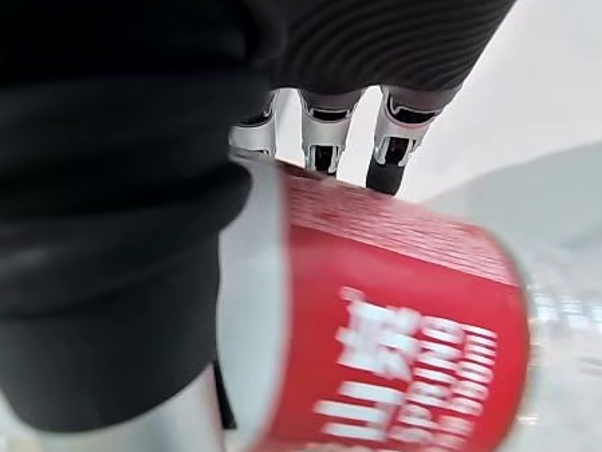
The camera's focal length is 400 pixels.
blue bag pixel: can't see any blue bag
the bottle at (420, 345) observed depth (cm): 8.9
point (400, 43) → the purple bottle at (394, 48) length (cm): no purple bottle in view
